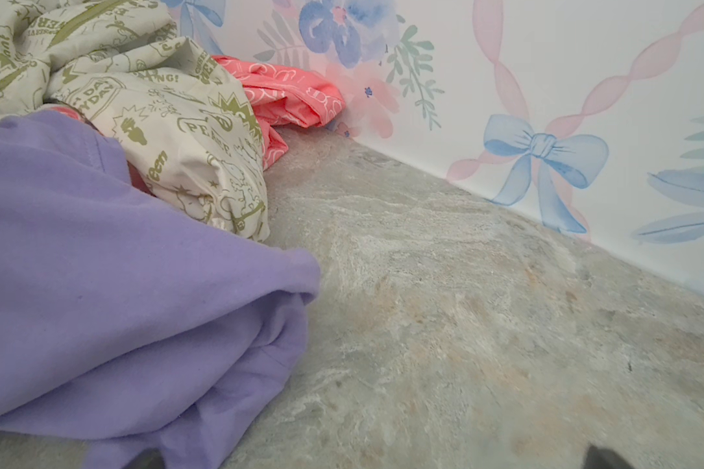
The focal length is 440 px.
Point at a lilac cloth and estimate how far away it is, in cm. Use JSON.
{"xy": [44, 306], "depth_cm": 21.9}
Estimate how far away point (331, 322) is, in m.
0.360
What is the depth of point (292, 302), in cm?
27.3
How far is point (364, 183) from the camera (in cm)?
53.1
